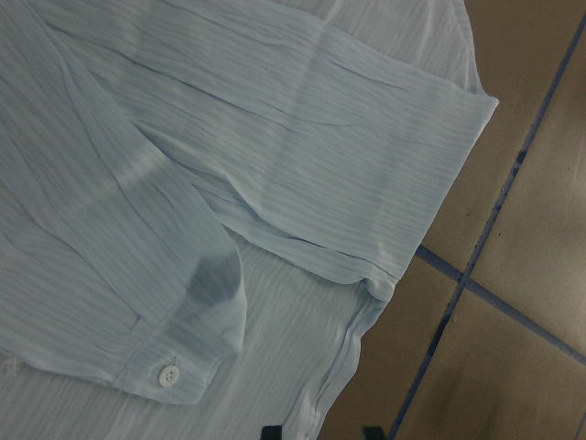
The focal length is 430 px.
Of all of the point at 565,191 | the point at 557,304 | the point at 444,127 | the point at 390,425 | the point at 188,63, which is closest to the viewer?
the point at 188,63

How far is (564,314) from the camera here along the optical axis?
1.690 feet

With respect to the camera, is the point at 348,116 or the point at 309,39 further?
the point at 348,116

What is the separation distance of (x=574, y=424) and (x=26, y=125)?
28.93 inches

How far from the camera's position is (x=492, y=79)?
0.365 metres

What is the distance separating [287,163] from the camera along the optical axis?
26.8cm

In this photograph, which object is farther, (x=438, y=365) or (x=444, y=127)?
(x=438, y=365)

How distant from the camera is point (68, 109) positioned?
0.199m

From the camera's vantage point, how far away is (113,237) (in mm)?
221

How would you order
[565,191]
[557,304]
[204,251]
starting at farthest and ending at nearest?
[557,304], [565,191], [204,251]

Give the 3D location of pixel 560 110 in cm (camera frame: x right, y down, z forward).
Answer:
(27.1, -11.4, 43.0)

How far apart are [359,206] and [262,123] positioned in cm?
9.4

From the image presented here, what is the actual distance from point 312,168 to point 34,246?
16.3 cm

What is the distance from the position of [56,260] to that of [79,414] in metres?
0.087

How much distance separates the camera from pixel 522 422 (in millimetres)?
508

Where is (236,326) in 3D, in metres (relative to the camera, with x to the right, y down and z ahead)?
(-0.036, 0.066, 0.271)

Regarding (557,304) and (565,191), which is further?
(557,304)

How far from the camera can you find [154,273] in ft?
0.774

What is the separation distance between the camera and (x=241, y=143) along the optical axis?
0.250 metres

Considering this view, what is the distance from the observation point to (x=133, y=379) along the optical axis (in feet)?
0.787

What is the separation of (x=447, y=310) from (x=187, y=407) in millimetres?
244

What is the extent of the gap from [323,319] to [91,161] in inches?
7.31

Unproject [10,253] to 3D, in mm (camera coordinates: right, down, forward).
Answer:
(-132, 14, 197)
